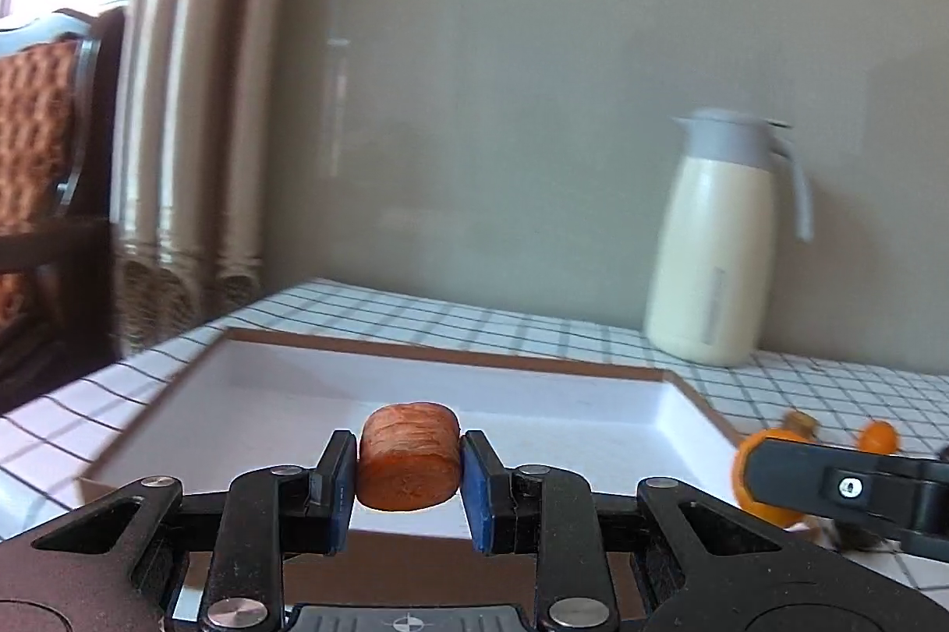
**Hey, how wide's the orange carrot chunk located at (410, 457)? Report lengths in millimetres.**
For the orange carrot chunk located at (410, 457), the width is 23 mm.

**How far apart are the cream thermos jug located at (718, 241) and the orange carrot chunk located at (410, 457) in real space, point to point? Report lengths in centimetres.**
Measured point to point, the cream thermos jug located at (718, 241) and the orange carrot chunk located at (410, 457) are 51.1 cm apart.

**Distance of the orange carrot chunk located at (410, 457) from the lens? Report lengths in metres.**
The orange carrot chunk located at (410, 457) appears at a camera distance of 0.128 m.

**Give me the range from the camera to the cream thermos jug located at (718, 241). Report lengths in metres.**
Looking through the camera, the cream thermos jug located at (718, 241) is about 0.524 m away.

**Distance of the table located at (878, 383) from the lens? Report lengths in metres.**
In camera coordinates, the table located at (878, 383) has a depth of 0.513 m.

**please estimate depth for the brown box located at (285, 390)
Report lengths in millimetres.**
The brown box located at (285, 390) lies at roughly 398 mm from the camera.

